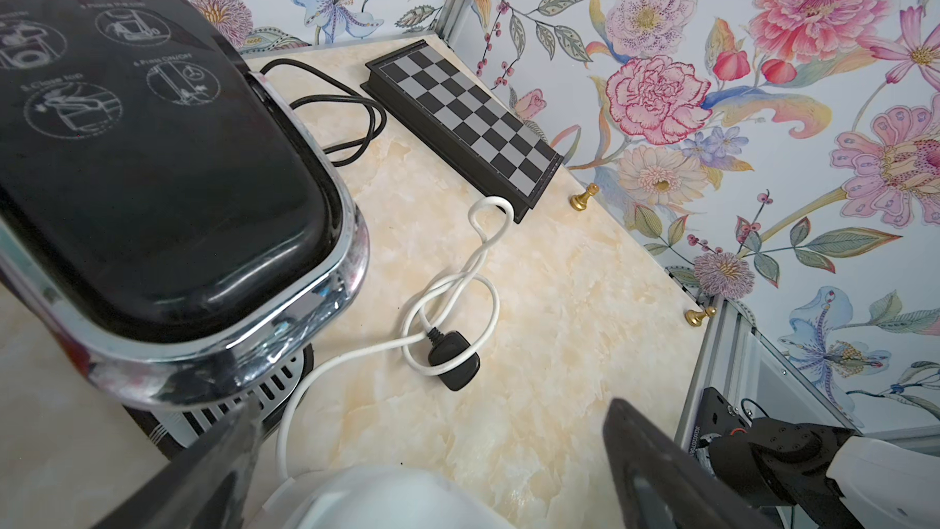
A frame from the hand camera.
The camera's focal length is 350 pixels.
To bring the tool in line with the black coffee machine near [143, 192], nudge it left.
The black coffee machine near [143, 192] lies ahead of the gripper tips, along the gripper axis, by 34 mm.
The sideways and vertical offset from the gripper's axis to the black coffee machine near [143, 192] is 87 mm to the left and 48 mm up.
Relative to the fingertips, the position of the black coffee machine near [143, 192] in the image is higher.
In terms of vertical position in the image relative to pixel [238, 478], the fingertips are further up.
